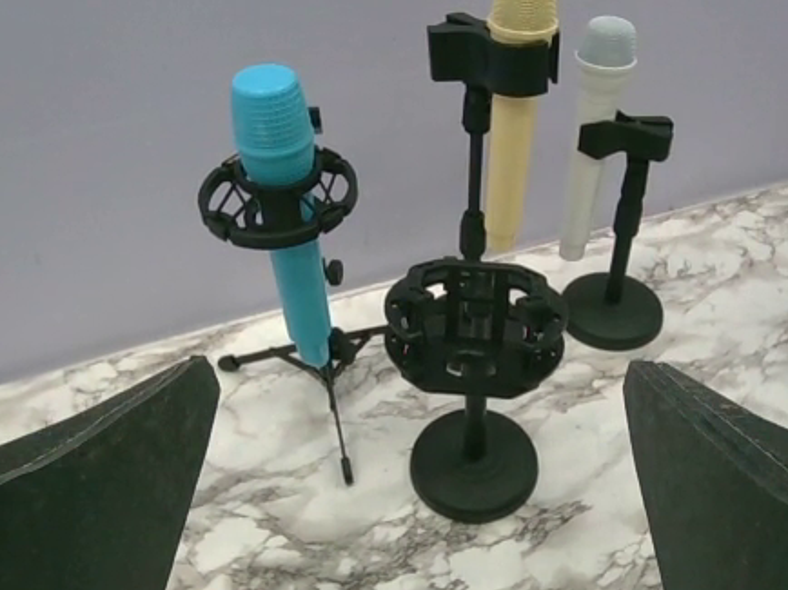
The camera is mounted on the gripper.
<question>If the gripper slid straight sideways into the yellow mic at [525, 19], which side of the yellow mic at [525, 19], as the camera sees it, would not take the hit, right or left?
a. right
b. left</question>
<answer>a.</answer>
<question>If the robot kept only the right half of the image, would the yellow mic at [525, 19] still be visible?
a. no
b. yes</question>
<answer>b.</answer>
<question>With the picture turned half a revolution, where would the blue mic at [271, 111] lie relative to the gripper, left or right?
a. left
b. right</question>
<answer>b.</answer>
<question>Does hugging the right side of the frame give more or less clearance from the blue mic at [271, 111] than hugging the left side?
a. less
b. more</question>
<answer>b.</answer>
